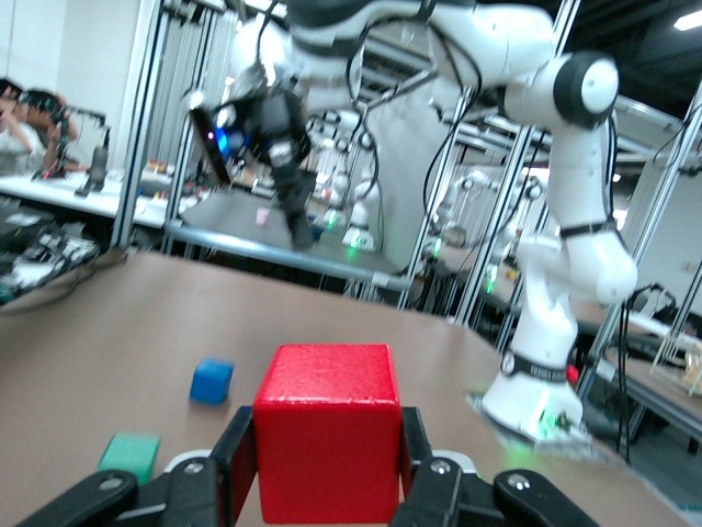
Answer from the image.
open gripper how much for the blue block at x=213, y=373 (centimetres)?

Around 5.4 centimetres

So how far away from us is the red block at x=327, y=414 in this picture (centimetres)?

Around 13.8 centimetres

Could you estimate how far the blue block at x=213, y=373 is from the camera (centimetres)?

Around 64.9 centimetres

